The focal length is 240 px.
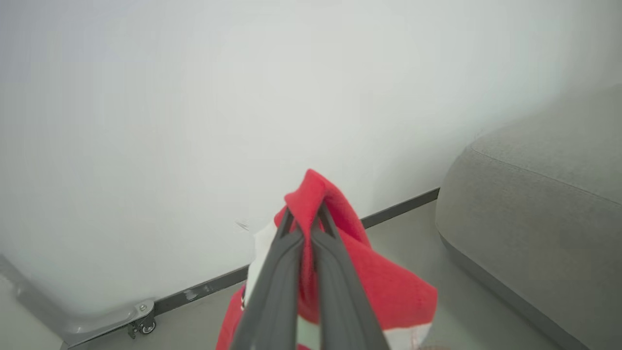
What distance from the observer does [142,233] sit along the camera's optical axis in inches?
21.78

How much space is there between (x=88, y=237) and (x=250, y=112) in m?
0.467

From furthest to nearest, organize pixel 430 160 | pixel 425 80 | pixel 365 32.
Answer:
pixel 430 160 → pixel 425 80 → pixel 365 32

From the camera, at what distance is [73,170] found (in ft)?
1.496

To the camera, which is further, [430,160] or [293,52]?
[430,160]

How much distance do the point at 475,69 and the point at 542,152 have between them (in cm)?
46.0

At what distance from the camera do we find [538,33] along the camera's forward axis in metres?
0.725

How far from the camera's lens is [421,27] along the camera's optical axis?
1.926 ft

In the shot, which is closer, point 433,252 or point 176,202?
point 176,202

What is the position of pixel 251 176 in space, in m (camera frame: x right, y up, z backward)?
(-0.149, 0.024, -0.595)

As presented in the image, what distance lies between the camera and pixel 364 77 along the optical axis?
59.2 cm

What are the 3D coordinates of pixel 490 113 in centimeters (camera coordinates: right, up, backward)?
(63.0, 25.3, -80.5)

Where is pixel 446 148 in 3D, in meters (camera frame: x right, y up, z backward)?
(0.464, 0.129, -0.798)

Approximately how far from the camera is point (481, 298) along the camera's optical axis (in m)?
0.546

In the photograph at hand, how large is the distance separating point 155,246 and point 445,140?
3.011 ft

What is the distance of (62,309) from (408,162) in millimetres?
1029

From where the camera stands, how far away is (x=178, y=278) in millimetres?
635

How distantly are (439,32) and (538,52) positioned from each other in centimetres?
47.4

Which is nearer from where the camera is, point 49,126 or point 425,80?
point 49,126

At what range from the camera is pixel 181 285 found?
647 mm

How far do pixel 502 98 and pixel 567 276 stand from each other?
701 mm

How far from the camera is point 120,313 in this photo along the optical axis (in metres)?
0.574

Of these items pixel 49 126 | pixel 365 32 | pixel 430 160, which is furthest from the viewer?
pixel 430 160
